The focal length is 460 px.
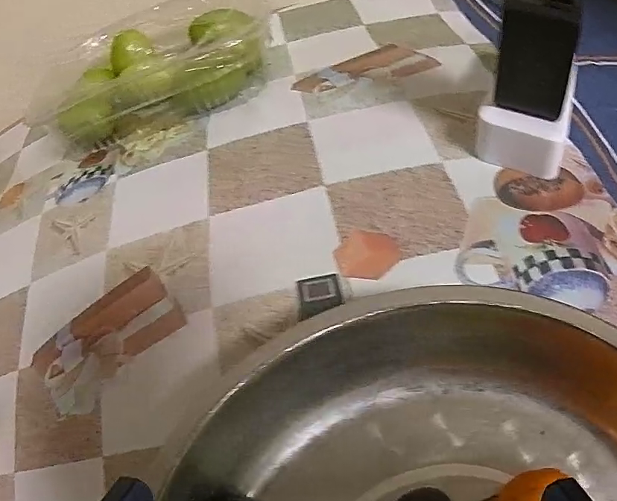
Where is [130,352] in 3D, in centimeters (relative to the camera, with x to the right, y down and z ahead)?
(-9.1, 4.8, 21.6)

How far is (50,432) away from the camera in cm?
20.0

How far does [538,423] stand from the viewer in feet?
0.505

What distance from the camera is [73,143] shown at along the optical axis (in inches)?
13.86

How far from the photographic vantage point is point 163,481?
5.64 inches

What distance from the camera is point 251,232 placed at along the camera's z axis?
0.243 m

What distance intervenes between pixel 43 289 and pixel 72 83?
0.187 metres

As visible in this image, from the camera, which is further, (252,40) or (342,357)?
(252,40)

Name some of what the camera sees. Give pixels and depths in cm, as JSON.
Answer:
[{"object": "steel bowl", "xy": [421, 316], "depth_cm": 16.3}]

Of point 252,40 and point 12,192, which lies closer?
point 252,40

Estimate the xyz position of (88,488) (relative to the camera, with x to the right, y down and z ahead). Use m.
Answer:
(-0.109, 0.107, 0.178)

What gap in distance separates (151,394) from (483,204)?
19.0 centimetres

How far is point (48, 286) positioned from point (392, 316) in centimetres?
21.8

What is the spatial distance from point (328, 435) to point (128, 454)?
0.314ft

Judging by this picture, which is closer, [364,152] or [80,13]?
[364,152]

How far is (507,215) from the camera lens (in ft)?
0.714

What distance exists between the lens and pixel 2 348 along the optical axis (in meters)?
0.241

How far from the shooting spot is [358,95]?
297mm
